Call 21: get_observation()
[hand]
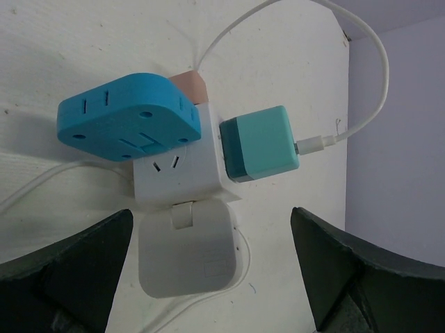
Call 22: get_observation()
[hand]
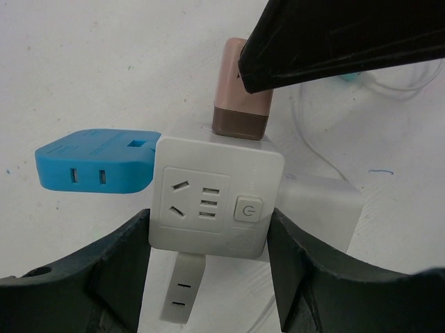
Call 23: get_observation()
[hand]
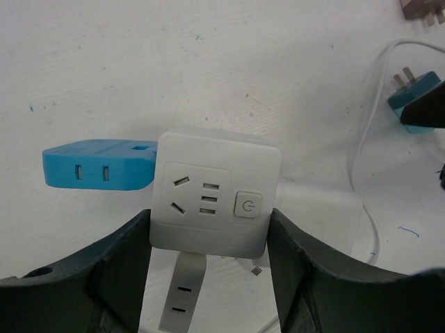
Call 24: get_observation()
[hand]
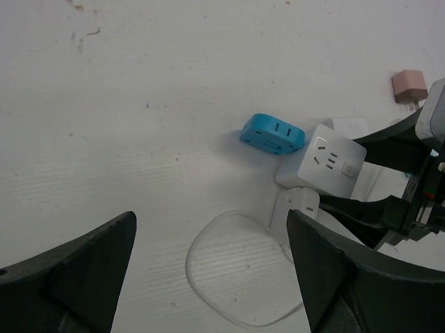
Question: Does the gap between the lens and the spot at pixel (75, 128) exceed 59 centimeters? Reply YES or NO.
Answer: NO

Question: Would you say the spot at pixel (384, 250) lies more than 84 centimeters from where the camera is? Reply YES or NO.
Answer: NO

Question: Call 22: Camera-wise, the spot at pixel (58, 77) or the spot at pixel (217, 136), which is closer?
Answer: spot at pixel (217, 136)

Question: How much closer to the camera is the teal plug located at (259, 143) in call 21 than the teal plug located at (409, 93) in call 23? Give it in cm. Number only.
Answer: 7.8

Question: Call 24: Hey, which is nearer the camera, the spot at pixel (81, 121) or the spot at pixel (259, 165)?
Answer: spot at pixel (81, 121)

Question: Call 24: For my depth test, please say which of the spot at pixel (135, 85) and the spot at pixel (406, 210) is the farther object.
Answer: spot at pixel (135, 85)

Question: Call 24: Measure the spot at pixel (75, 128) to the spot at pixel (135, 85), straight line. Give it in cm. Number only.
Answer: 7.3

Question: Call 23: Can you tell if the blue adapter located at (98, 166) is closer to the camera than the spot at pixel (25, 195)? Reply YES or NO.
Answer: YES

